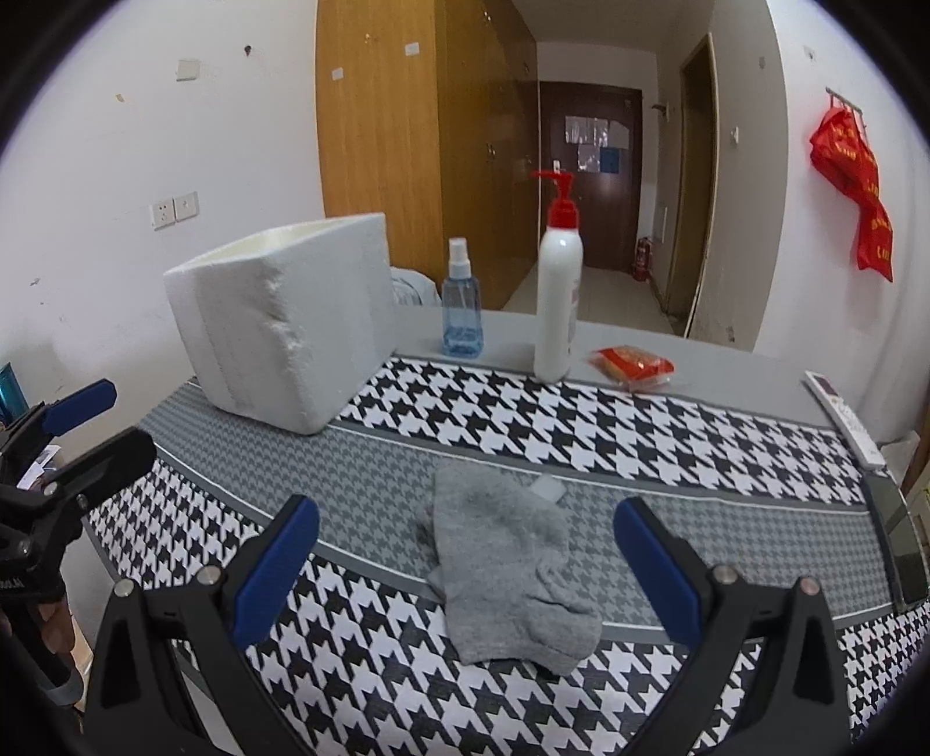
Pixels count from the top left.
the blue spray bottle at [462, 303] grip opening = 4.0 cm.
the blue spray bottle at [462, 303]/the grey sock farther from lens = The blue spray bottle.
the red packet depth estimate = 32.8 cm.
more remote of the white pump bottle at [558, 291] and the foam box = The white pump bottle.
